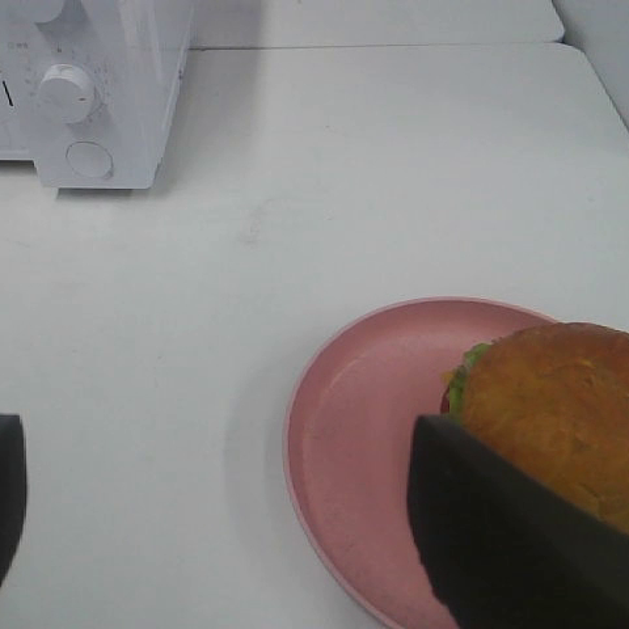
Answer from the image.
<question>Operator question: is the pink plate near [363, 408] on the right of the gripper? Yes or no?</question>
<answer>yes</answer>
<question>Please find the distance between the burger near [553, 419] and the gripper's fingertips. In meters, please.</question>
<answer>0.209</answer>
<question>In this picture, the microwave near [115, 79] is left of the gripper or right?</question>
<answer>left</answer>
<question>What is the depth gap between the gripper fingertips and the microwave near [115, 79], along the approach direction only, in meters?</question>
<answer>0.379</answer>
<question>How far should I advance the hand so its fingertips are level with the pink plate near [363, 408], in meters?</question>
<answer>0.232</answer>
